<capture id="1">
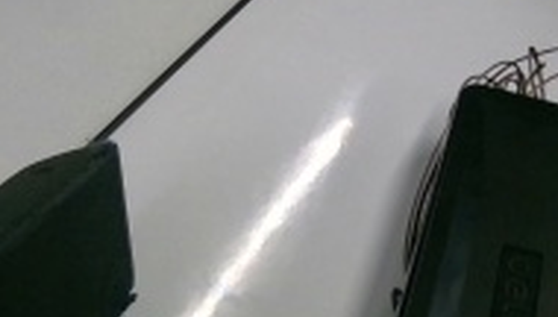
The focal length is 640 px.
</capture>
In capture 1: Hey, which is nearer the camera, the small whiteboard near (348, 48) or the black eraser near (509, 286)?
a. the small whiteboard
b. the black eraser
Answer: b
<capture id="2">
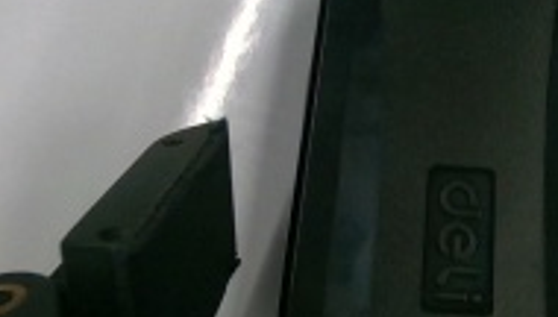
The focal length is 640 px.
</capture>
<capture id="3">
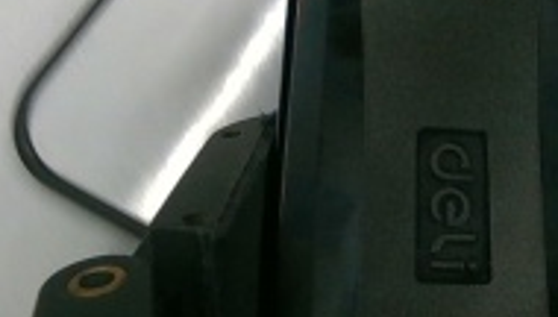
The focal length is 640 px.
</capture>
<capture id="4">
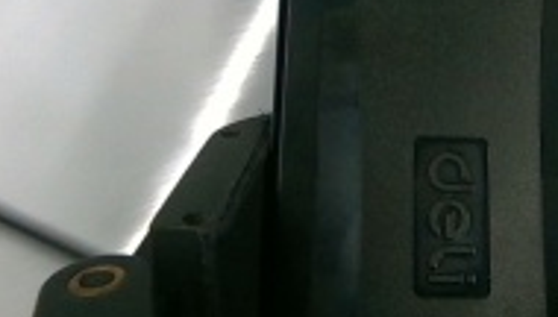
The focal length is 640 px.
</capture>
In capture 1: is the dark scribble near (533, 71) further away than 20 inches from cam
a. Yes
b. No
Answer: b
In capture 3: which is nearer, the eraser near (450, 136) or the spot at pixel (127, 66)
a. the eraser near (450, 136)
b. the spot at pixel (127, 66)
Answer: a
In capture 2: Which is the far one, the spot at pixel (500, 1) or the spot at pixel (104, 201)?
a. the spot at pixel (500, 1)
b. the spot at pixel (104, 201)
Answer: a
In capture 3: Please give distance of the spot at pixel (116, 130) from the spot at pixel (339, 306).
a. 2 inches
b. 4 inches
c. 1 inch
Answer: b
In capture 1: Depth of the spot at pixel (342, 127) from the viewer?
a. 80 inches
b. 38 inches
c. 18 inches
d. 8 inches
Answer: d
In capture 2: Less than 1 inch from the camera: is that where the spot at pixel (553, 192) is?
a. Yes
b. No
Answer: b
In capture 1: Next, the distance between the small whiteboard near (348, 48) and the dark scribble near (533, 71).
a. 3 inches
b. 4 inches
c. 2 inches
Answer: a
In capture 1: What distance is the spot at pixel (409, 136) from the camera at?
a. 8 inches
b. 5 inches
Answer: a
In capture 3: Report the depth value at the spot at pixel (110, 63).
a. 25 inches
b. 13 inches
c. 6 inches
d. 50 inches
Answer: c
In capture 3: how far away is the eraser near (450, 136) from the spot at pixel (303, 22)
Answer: 1 inch.
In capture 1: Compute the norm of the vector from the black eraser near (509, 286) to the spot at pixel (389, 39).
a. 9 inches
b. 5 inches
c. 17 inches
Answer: b
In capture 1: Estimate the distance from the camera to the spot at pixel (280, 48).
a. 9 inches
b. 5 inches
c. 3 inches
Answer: a
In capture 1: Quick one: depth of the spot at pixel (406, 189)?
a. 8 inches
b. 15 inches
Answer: a
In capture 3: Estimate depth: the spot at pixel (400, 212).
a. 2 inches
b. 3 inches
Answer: b
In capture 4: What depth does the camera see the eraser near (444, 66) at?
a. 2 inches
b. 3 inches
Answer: b
